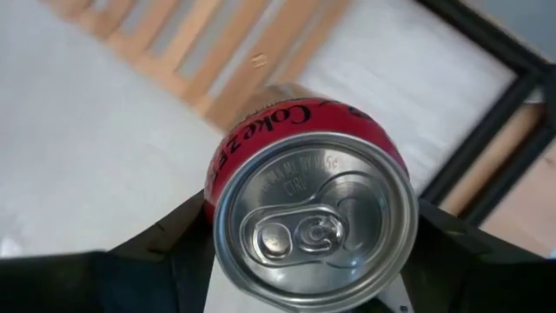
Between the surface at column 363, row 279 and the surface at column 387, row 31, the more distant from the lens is the surface at column 387, row 31.
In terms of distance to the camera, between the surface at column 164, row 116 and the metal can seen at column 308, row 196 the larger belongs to the surface at column 164, row 116.
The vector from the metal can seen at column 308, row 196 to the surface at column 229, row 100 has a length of 0.15 m.
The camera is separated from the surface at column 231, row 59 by 0.20 m.
